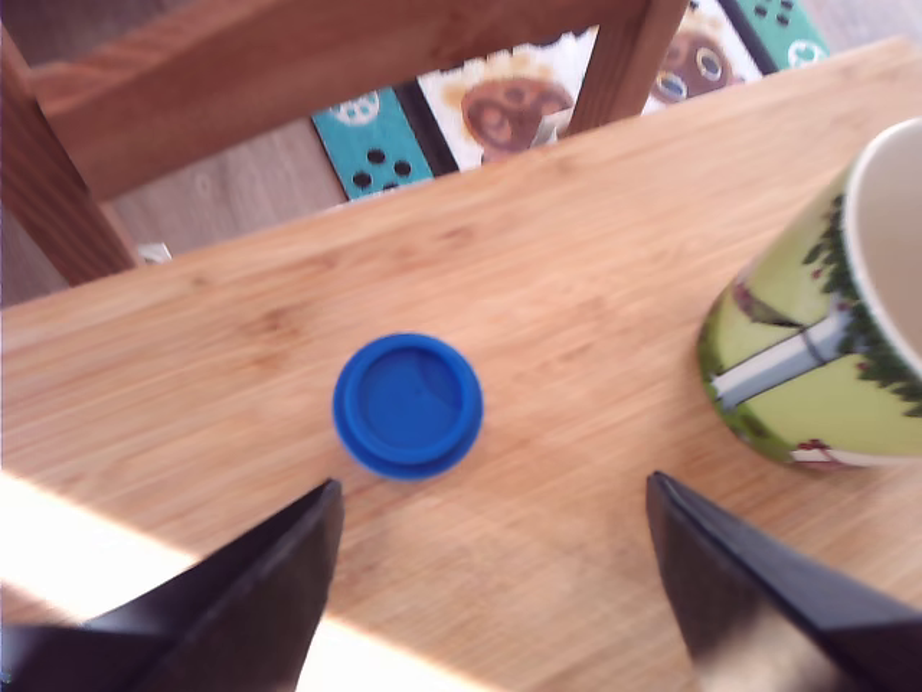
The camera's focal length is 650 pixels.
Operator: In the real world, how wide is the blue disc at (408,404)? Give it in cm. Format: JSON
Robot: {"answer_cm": 3.7}
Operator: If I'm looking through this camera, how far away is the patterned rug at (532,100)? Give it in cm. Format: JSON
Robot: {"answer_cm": 113.3}
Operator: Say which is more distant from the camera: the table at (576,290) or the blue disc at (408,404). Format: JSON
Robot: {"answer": "table"}
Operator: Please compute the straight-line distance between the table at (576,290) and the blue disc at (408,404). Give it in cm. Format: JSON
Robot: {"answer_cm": 9.0}
